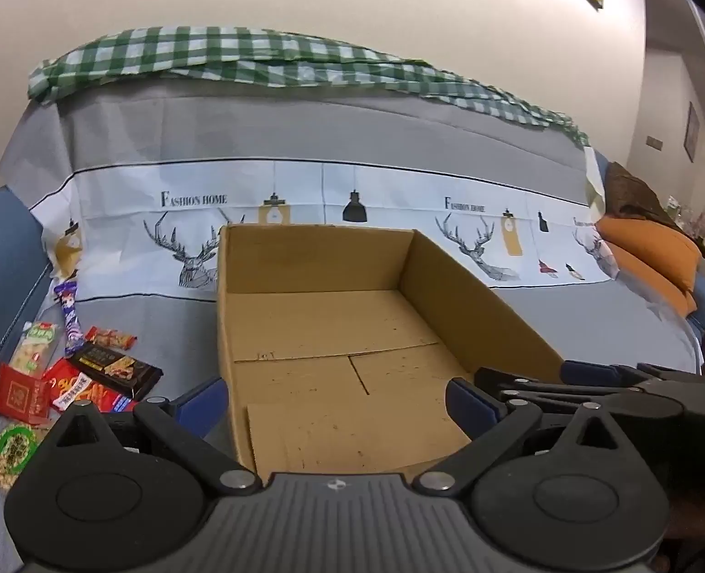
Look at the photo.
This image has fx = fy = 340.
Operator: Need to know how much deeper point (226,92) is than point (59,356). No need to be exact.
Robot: 0.23 meters.
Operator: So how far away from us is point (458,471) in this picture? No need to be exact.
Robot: 0.06 meters.
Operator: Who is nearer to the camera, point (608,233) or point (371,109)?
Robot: Point (371,109).
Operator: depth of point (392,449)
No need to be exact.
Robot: 0.28 meters.
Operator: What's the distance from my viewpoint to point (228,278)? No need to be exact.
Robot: 0.43 meters.
